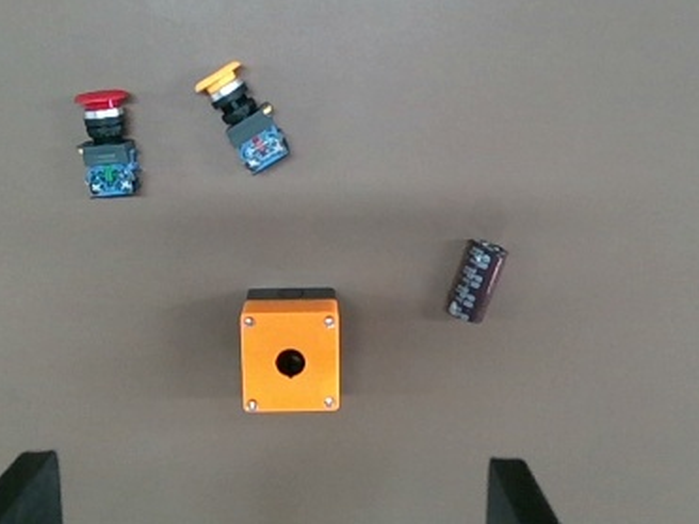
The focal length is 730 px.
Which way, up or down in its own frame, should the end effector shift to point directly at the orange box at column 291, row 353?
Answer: down
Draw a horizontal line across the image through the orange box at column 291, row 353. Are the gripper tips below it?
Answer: yes
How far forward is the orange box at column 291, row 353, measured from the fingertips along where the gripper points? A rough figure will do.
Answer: approximately 38cm
